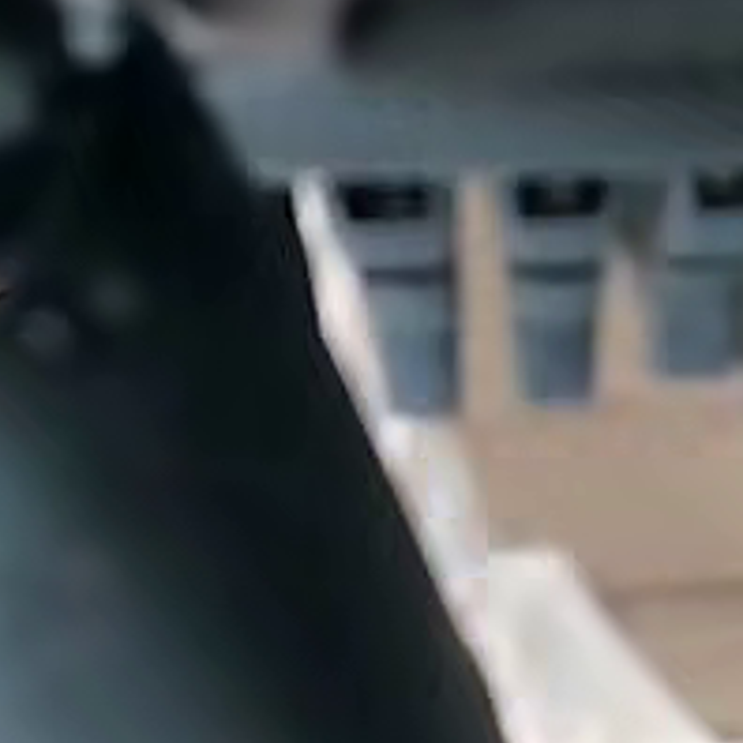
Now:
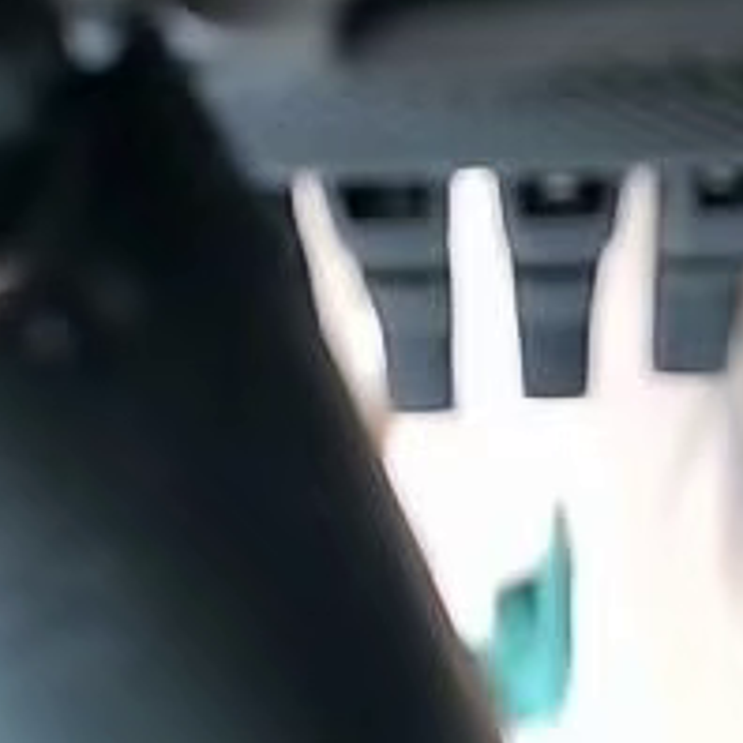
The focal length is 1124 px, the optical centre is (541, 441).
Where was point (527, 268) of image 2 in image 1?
on the gripper
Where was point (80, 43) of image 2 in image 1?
on the gripper
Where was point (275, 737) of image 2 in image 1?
on the gripper
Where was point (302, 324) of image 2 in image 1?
on the gripper
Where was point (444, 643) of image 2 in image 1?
on the gripper
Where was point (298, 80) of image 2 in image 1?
on the gripper
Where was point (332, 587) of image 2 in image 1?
on the gripper
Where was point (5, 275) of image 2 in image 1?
on the gripper
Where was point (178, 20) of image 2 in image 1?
on the gripper
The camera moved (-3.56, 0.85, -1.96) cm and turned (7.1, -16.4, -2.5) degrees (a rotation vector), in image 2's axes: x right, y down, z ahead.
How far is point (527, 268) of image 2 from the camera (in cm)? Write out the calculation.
In image 1: it moves with the camera, so can't triangulate
Estimated depth ≈ 16.0 cm
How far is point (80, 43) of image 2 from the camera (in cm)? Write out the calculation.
In image 1: it moves with the camera, so can't triangulate
Estimated depth ≈ 5.6 cm
